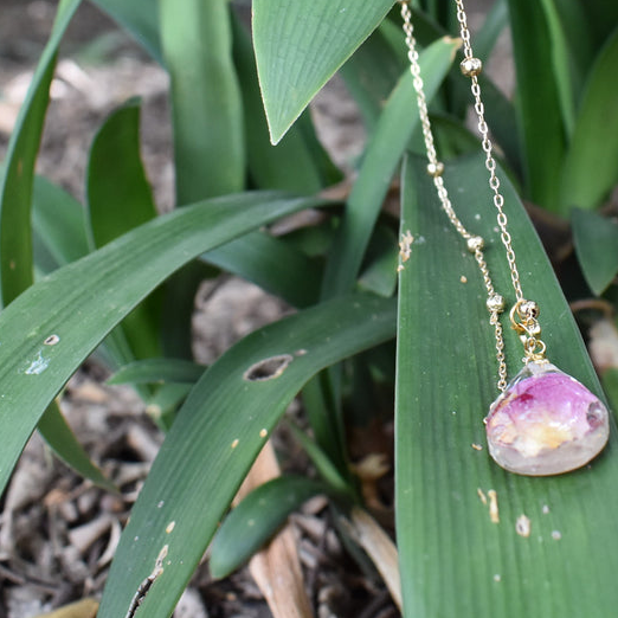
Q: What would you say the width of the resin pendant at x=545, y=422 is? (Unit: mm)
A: 27 millimetres.
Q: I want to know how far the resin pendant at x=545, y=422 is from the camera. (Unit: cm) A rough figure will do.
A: 27 centimetres.
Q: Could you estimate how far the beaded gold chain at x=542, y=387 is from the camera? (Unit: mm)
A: 275 millimetres.
